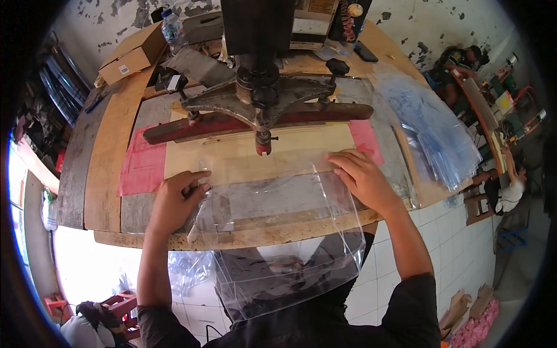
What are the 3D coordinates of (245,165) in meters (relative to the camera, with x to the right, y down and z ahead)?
(-0.076, -0.015, 0.357)

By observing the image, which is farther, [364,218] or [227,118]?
[364,218]

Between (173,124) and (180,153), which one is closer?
(173,124)

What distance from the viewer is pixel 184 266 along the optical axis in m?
0.957

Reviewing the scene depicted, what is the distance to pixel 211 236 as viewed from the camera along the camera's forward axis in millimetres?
305

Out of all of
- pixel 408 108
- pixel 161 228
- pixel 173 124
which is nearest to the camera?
pixel 161 228

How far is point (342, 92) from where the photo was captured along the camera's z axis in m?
0.458

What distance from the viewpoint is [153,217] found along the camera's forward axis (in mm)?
243

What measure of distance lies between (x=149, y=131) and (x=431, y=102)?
0.913 m

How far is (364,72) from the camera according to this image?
19.97 inches

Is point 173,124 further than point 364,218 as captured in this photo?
No

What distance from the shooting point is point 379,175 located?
30.6cm

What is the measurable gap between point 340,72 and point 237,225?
1.011 ft

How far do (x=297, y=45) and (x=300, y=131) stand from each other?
10.69 inches

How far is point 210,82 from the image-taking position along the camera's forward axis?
26.9 cm

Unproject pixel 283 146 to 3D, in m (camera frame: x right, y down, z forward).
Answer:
(0.000, -0.055, 0.381)

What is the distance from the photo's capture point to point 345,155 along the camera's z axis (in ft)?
1.103

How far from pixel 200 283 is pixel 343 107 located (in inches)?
50.67

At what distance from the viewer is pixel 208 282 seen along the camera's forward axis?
96.5cm

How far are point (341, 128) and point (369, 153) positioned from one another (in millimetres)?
92

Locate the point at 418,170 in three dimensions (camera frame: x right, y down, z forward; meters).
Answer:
(0.380, -0.007, 0.398)

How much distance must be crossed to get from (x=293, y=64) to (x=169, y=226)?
538 mm

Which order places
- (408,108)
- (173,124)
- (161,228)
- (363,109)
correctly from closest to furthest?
1. (161,228)
2. (173,124)
3. (363,109)
4. (408,108)
